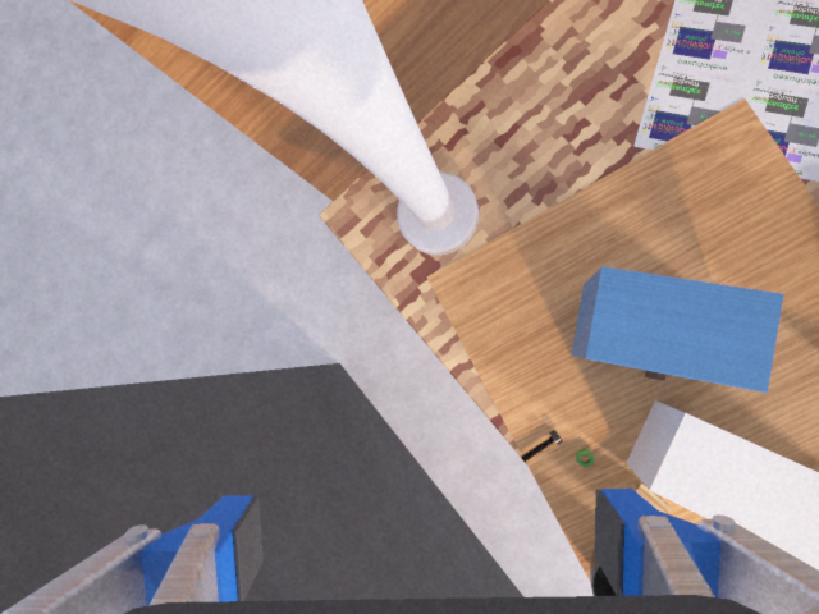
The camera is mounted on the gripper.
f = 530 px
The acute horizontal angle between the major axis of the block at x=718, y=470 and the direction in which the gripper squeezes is 26°.
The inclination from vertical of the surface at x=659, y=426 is 0°.
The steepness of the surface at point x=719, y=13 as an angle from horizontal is 0°.
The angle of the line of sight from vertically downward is 13°.
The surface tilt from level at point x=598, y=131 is 0°.
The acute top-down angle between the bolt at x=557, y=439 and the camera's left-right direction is 35°.
